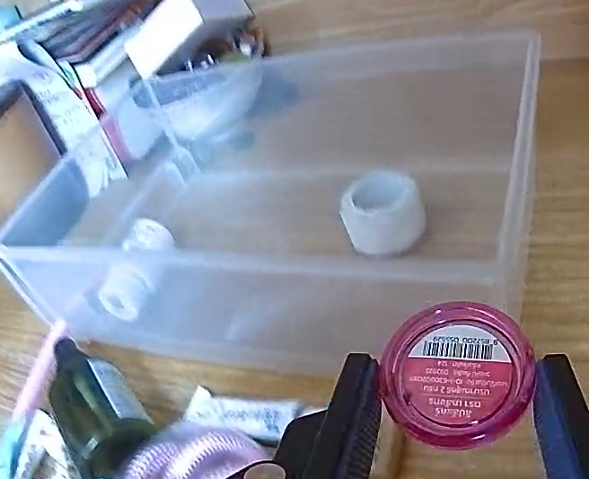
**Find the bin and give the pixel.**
x=517, y=144

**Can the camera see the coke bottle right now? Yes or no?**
No.

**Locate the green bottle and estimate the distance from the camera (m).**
x=100, y=413, 0.204 m

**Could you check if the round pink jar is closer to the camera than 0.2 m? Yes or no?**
Yes.

